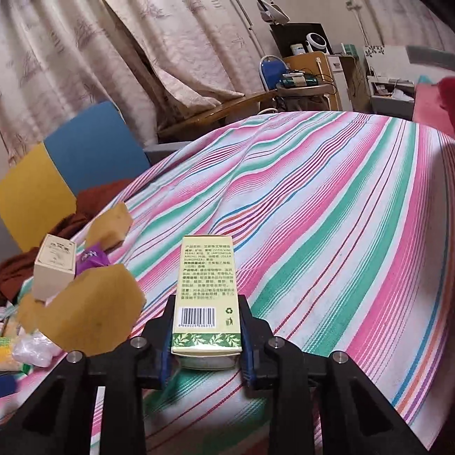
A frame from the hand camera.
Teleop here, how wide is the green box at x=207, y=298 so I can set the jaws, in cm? about 3.0 cm
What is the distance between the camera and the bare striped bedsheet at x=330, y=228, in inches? about 5.6 in
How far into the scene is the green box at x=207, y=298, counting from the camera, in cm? about 10.0 cm
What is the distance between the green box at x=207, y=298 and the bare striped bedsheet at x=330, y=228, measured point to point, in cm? about 10.9 cm
